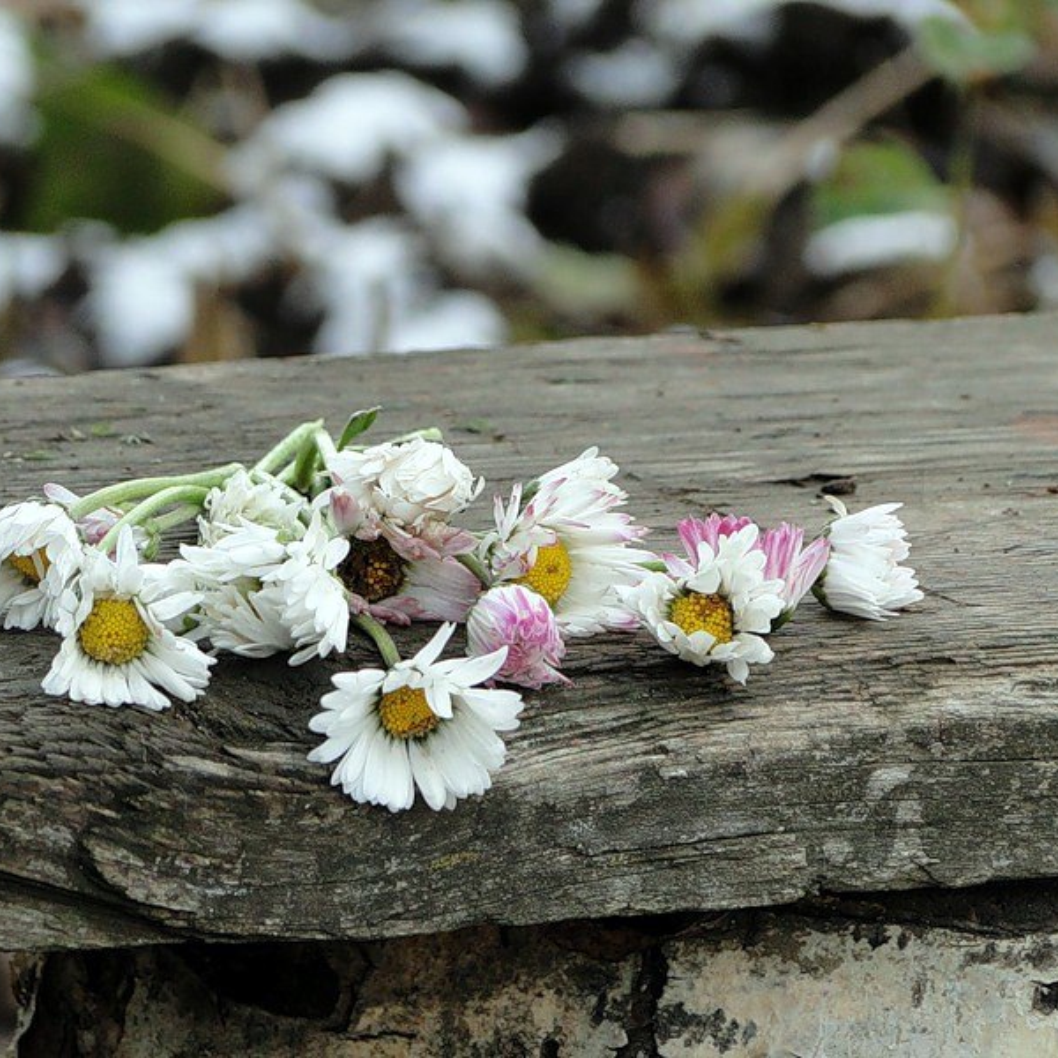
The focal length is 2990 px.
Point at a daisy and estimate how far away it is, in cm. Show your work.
Pixel: (417, 729)
Edge pixels: (309, 755), (521, 700)
Size in pixels = sqrt((521 - 309)^2 + (755 - 700)^2) = 219 px
Real size ≈ 2.5 cm
Depth = focal length * real size / size in pixels = 2990 * 2.5 / 219 = 34.1 cm
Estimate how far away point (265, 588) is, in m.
0.35
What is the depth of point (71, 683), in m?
0.34
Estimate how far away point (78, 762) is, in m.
0.33
